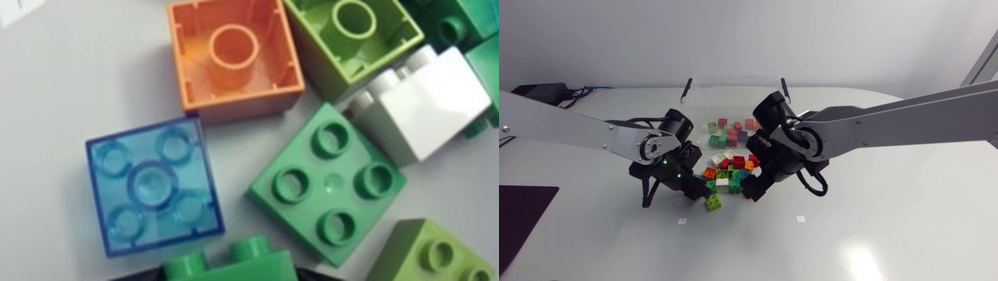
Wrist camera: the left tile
Is the lime brick at pixel (432, 265) out past 6 centimetres from the camera? Yes or no?
yes

please estimate depth for the spot at pixel (310, 219)
It's about 10.2 centimetres away.

What depth would a depth sensor at the camera report for the hollow-side-up orange brick at pixel (232, 50)?
The hollow-side-up orange brick at pixel (232, 50) sits about 11.4 centimetres away.

How far off is the lime brick at pixel (432, 265) from the spot at pixel (454, 126)?
Looks like 3.7 centimetres.

